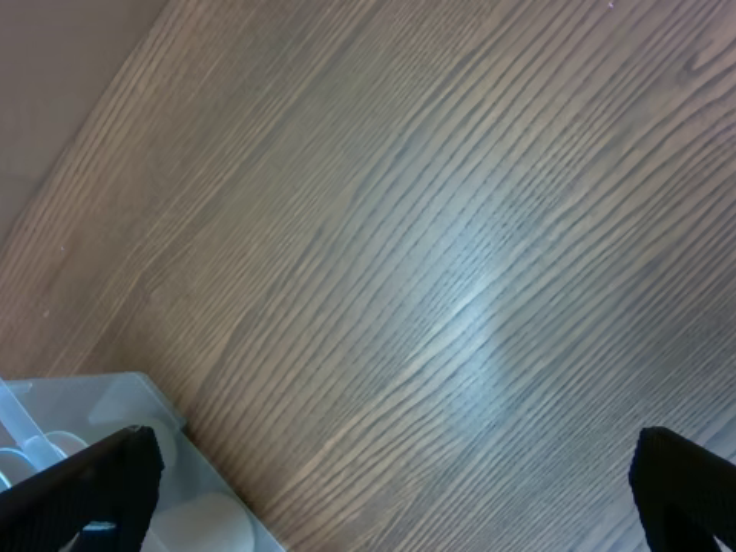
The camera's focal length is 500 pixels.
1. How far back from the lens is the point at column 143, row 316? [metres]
It's 0.451 m away.
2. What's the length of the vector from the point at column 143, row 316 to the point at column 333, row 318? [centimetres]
18.5 cm or so.
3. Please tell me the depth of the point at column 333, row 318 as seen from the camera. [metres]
The camera is 0.387 m from the point at column 333, row 318.
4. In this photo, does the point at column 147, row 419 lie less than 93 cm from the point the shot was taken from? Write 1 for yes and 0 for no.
1
